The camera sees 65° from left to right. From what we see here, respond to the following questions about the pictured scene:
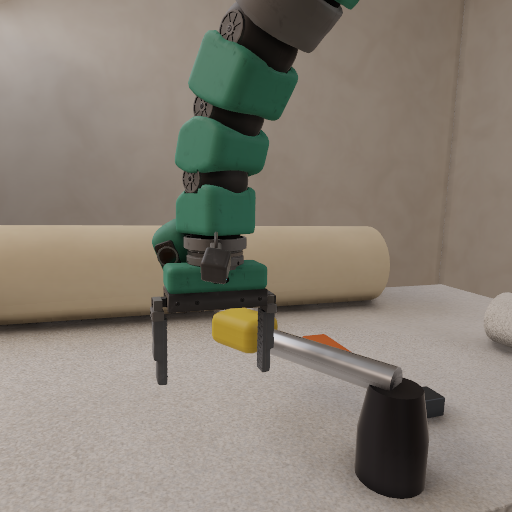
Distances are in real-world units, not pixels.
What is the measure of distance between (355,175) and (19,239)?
9.875 feet

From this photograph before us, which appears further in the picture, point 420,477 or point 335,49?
point 335,49

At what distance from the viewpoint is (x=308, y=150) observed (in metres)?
3.312

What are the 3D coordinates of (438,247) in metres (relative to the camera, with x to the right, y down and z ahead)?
(1.773, -0.083, 3.903)

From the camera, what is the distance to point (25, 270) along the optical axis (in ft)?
2.900

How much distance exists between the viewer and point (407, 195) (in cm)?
369.8

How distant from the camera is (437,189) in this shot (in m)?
3.800

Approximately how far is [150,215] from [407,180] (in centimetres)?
231.0

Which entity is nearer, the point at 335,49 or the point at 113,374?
the point at 113,374

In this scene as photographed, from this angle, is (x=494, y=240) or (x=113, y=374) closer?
(x=113, y=374)

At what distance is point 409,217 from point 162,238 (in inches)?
143.59

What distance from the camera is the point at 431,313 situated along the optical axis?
117.2 centimetres

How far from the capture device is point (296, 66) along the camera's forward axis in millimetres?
3176

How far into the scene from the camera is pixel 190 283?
42.3cm

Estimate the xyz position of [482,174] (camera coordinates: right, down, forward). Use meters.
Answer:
(1.955, -0.704, 3.468)

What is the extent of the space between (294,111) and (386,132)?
895 millimetres

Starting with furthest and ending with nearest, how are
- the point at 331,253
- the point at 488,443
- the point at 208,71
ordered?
the point at 331,253
the point at 488,443
the point at 208,71

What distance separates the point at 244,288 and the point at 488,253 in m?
3.592

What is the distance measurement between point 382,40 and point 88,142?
252.8 cm

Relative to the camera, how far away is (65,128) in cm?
271.1

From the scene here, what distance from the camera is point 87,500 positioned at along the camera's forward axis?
423mm

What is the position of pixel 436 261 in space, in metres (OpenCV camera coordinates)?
(1.761, 0.054, 3.920)

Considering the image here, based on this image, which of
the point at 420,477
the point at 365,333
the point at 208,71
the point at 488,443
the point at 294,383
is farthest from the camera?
the point at 365,333
